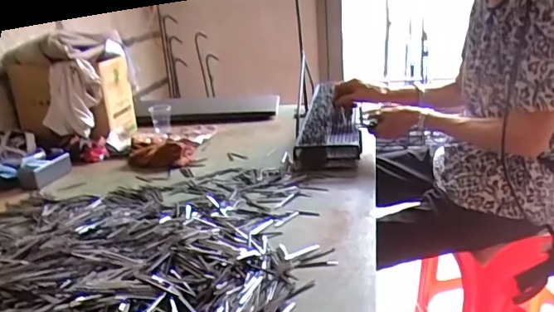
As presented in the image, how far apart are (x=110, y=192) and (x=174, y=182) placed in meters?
0.145

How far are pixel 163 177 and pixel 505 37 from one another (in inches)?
32.21

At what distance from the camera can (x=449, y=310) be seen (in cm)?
142.1

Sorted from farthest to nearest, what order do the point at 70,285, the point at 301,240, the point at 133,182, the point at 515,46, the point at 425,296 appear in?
the point at 425,296 > the point at 133,182 > the point at 515,46 > the point at 301,240 > the point at 70,285

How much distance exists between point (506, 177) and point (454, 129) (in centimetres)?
14.1

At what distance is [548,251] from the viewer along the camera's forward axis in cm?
102.2

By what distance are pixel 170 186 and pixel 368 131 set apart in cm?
49.8

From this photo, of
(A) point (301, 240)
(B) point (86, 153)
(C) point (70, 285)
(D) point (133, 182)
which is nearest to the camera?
(C) point (70, 285)

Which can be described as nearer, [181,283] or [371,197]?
[181,283]

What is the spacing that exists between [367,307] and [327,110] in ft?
2.568

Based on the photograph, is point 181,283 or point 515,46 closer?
point 181,283

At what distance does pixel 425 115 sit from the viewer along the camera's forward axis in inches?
43.24

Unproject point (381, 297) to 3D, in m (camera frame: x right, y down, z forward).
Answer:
(0.362, 0.488, 1.656)

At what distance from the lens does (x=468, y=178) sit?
1029mm

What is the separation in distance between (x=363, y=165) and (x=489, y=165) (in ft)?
0.904

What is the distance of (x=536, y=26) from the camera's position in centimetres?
84.8

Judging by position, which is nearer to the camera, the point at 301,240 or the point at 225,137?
the point at 301,240

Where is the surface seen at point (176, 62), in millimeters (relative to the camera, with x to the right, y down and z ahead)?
(-482, -446, 2292)

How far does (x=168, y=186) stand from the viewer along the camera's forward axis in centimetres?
112.0

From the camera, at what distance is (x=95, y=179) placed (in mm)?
1194

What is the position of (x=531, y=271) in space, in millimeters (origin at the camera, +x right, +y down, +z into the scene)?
(548, 249, 1034)

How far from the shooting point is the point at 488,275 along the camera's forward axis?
1052 millimetres

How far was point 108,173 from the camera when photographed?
1.241 metres
